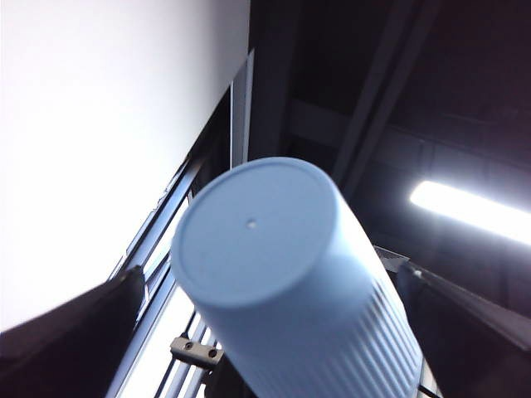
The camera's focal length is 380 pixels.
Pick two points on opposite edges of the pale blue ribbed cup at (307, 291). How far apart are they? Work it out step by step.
Physical size ≈ 5.3 cm
Edges: (222, 345), (374, 250)
Apparent size = √((374 - 222)² + (345 - 250)²) = 179 px
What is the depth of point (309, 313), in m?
0.10
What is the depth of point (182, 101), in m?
1.37
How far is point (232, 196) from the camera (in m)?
0.12
